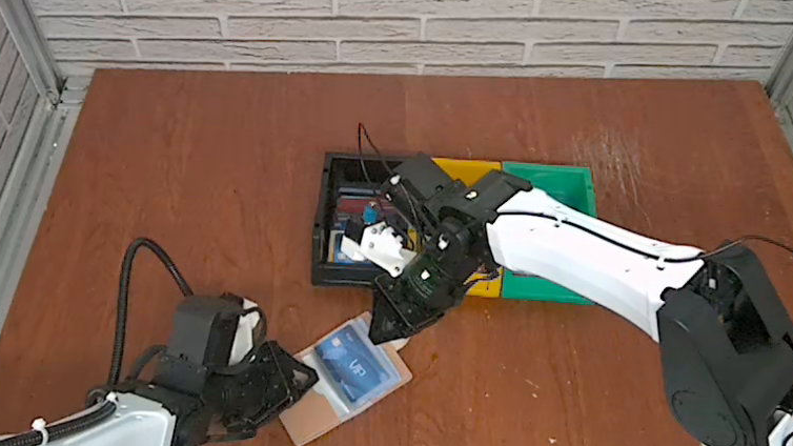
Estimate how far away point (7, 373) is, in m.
0.928
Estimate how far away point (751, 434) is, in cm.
52.6
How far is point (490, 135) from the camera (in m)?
1.187
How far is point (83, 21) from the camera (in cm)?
119.0
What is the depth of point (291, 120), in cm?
120.6
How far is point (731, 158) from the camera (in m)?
1.169
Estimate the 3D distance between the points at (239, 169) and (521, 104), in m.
0.463
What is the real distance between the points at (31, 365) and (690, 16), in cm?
106.6
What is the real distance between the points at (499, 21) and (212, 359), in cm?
70.7
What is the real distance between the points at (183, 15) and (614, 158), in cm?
70.0
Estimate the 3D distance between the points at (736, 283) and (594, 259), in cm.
10.4
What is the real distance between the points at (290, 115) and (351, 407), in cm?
49.5
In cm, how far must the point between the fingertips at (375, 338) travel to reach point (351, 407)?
8.9
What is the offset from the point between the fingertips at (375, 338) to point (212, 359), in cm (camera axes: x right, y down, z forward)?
-15.6, -1.3, -14.4
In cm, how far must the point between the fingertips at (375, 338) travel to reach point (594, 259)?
35.9
